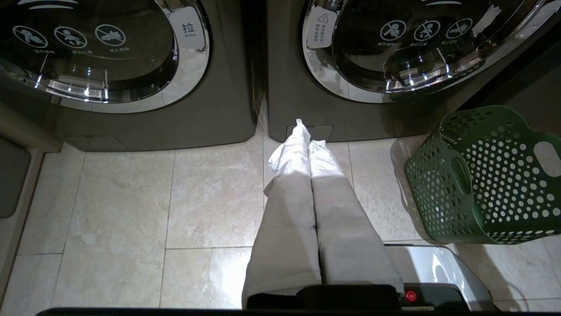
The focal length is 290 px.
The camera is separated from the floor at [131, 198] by 104.8 cm.
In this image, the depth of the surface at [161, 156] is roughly 110.6 cm.
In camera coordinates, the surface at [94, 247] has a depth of 98.4 cm.
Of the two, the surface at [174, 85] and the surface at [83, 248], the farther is the surface at [83, 248].
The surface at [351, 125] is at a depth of 100.8 cm.
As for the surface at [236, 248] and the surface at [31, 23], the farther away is the surface at [236, 248].
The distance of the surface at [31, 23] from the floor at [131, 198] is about 64.4 cm.
